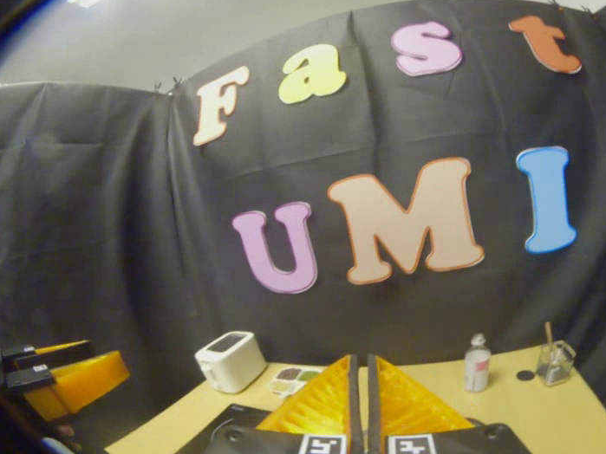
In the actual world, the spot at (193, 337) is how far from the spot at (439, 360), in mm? 832 millimetres
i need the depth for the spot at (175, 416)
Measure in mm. 582 millimetres
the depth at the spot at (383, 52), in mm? 624 millimetres
